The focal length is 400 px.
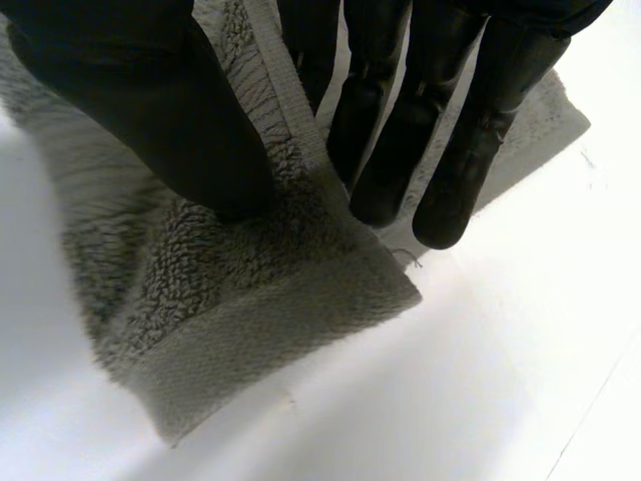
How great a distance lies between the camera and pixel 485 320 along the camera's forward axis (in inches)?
7.77

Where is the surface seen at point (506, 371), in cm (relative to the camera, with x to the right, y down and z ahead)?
(9.5, 6.7, 19.7)

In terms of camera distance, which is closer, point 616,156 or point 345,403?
point 345,403

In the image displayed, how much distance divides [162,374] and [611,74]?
0.38 m

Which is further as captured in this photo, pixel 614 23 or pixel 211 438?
pixel 614 23

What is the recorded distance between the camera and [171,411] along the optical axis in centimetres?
12.6

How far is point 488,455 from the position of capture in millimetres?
182

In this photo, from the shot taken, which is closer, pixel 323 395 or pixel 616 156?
pixel 323 395

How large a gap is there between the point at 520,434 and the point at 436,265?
0.09 metres

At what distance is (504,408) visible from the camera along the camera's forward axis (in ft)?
0.63

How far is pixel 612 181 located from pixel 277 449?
287mm

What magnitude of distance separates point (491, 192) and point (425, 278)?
0.232 feet

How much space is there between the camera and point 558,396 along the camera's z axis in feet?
0.69

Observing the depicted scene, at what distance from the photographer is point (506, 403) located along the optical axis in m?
0.19

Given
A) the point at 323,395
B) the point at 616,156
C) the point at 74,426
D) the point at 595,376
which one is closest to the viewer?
the point at 74,426

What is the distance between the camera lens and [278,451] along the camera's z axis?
0.14 metres

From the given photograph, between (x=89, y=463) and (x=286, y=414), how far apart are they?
6.3 cm

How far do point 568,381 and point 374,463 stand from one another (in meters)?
0.13

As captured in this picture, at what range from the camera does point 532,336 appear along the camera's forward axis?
0.21 m

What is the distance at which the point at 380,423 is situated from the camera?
0.526 feet

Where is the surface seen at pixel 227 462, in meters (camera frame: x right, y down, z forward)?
(-0.030, 0.076, 0.131)

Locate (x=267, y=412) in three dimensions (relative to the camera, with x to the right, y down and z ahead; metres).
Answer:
(-0.018, 0.063, 0.141)

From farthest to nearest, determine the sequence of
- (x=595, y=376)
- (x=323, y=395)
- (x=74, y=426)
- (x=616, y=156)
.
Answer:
(x=616, y=156) → (x=595, y=376) → (x=323, y=395) → (x=74, y=426)
